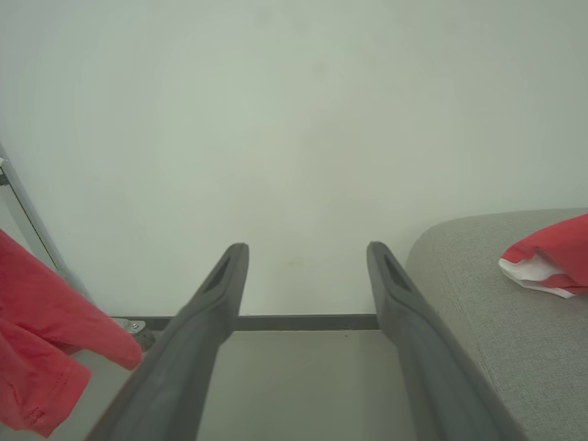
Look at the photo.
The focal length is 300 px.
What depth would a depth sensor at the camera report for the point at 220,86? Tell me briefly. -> About 55.6 cm.
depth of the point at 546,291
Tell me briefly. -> The point at 546,291 sits about 28.3 cm away.
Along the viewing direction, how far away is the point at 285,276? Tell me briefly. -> It's roughly 70.5 cm from the lens.
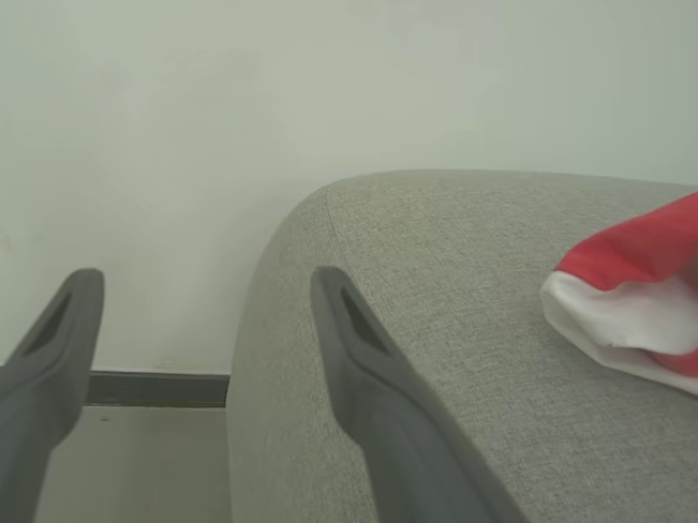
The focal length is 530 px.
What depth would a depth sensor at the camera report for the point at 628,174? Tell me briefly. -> About 50.8 cm.
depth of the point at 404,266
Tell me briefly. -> The point at 404,266 sits about 27.8 cm away.
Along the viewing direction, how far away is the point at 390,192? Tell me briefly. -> It's roughly 34.8 cm from the lens.
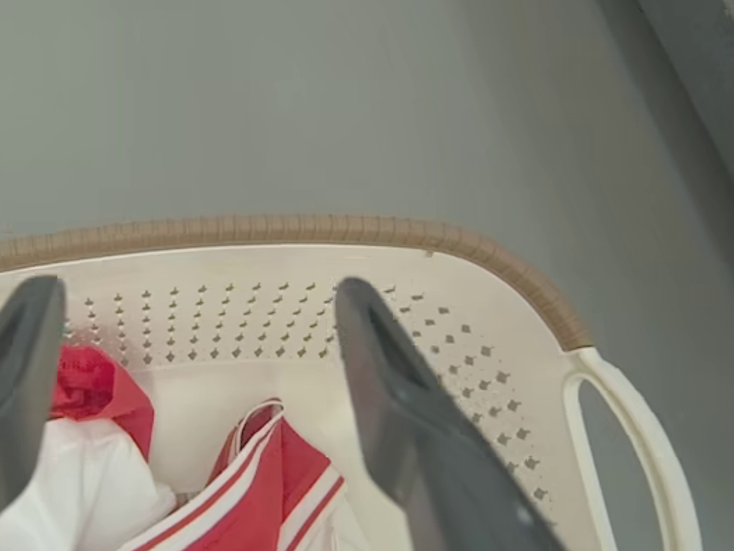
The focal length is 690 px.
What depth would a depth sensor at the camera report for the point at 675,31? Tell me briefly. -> About 51.7 cm.
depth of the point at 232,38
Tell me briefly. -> The point at 232,38 sits about 48.0 cm away.
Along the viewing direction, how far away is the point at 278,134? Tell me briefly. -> It's roughly 46.5 cm from the lens.
